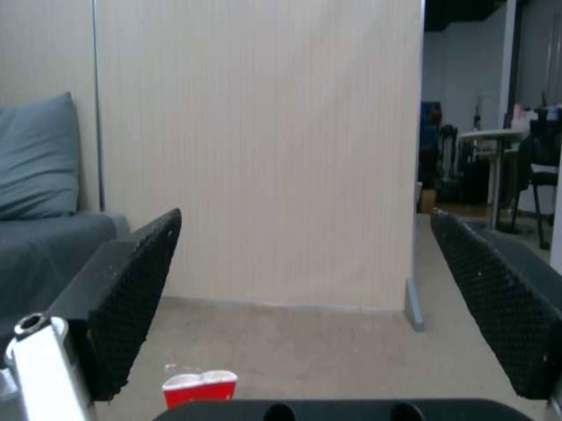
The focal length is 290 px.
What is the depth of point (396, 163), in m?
1.13
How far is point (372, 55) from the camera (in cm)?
108.5
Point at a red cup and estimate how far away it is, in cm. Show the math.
Position in the image: (182, 389)
Endpoints: (164, 393), (235, 382)
Apparent size = sqrt((235 - 164)**2 + (393 - 382)**2) = 72 px
Real size ~ 14.0 cm
Depth = focal length * real size / apparent size = 290 * 14.0 / 72 = 56.4 cm
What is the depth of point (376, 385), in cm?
79.0
